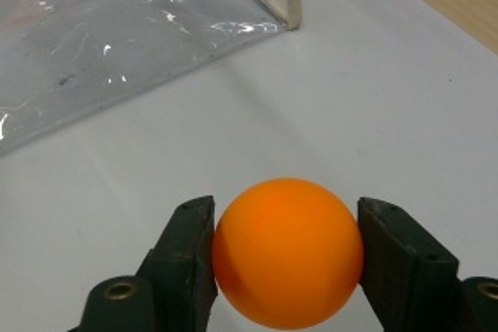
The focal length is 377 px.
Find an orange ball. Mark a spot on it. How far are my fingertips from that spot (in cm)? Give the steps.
Where the fingertips would meet: at (285, 227), depth ~ 11.2 cm
Orange ball: at (287, 253), depth ~ 7.7 cm
Ahead = object depth - fingertip depth = 7.7 - 11.2 = -3.5 cm
Right of the fingertips ~ -0.2 cm
Down from the fingertips ~ 0.3 cm
Straight-line distance = sqrt(ahead**2 + right**2 + down**2) = sqrt((-3.5)**2 + (-0.2)**2 + 0.3**2) = 3.5 cm
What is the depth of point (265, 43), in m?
0.260
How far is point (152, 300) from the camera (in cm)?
6.5
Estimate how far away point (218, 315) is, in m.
0.172
